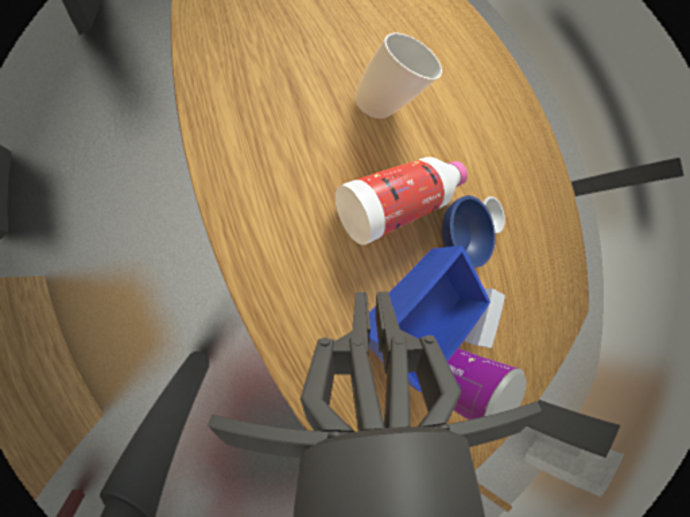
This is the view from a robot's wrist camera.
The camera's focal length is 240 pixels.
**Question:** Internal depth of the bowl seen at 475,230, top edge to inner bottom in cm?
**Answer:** 3.0

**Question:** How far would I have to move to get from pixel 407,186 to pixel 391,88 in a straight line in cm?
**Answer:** 10.6

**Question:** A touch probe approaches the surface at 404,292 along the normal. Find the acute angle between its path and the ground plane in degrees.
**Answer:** 0

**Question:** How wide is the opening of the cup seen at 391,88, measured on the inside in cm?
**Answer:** 6.4

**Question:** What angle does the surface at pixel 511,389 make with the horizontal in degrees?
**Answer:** 1

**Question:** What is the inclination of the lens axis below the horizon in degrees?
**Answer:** 70

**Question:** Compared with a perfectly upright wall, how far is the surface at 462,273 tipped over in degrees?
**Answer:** 0

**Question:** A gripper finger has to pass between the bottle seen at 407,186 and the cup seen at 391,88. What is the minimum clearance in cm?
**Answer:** 6.6

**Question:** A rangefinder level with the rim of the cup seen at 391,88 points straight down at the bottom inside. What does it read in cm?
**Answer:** 9.1

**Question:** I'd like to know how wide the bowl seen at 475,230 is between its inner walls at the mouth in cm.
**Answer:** 7.9

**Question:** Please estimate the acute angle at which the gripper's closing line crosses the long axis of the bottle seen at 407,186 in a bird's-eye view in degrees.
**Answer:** 26

